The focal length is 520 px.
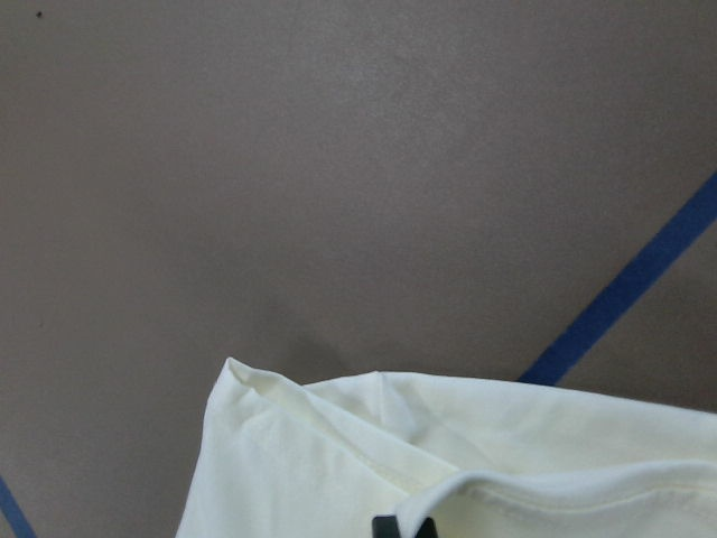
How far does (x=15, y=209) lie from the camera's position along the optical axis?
28.2cm

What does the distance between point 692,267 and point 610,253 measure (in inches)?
0.99

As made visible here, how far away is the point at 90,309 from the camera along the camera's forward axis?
0.26 meters

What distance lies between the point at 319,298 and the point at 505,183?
0.09 m

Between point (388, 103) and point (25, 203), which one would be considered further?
point (25, 203)

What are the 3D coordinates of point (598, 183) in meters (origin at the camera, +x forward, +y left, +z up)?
(0.182, -0.084, 0.030)

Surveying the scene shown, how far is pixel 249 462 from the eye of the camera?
0.666 ft

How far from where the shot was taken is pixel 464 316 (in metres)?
0.19

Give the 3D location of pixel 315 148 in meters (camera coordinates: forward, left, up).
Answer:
(0.223, 0.019, 0.051)

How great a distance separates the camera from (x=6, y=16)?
0.30 m

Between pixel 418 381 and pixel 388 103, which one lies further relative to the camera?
pixel 388 103

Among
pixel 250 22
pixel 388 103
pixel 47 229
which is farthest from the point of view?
pixel 47 229

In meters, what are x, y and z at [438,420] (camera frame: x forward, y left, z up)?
(0.187, -0.028, -0.055)

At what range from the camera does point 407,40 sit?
21.4 centimetres

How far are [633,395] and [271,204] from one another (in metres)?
0.16

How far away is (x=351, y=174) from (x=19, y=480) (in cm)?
22.5

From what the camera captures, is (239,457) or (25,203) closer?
(239,457)

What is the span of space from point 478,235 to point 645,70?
0.08m

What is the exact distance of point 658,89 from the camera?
7.05 inches

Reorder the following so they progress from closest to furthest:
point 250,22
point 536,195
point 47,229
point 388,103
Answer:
1. point 536,195
2. point 388,103
3. point 250,22
4. point 47,229

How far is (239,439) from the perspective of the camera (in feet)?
0.67

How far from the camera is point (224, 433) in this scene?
206mm

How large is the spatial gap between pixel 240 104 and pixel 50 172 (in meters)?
0.12
